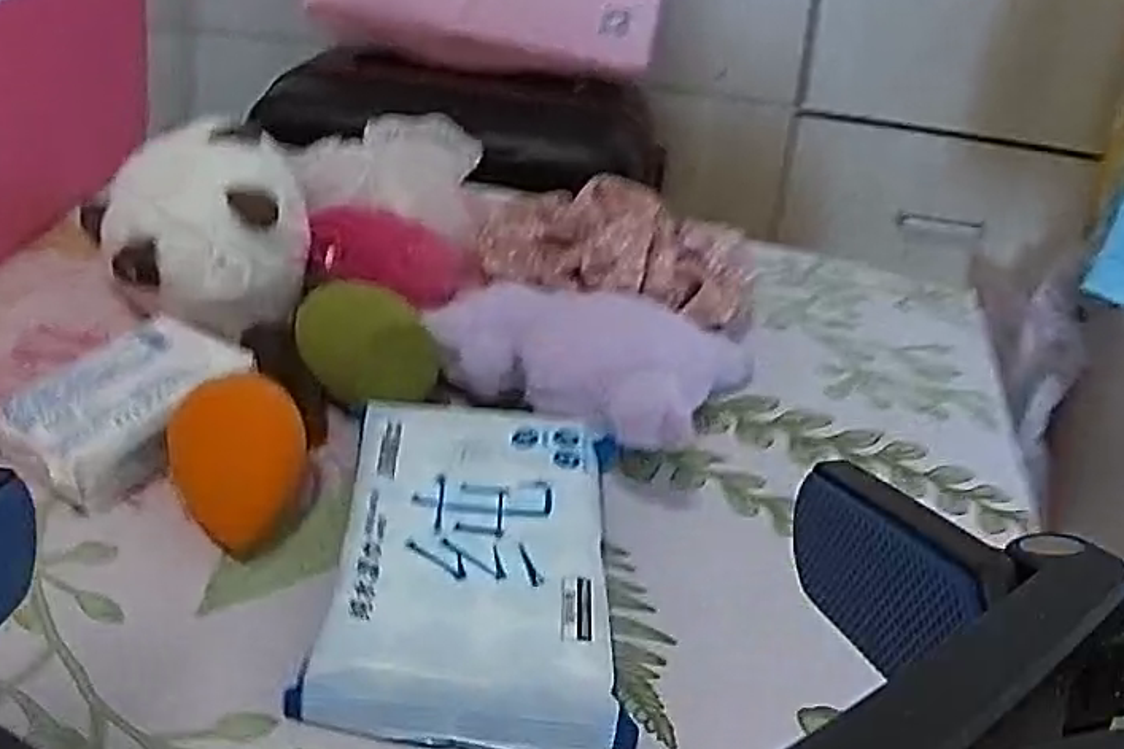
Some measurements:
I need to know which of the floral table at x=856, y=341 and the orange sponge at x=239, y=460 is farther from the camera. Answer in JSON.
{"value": "floral table"}

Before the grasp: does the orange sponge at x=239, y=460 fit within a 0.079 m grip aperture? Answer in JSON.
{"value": true}

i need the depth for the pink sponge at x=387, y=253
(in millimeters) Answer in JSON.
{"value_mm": 422}

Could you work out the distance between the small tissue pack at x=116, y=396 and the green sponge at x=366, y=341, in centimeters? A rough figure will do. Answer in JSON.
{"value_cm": 8}

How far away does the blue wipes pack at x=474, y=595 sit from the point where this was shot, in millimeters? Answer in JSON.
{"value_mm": 291}

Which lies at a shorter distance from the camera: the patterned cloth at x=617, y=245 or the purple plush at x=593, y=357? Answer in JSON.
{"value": "purple plush"}

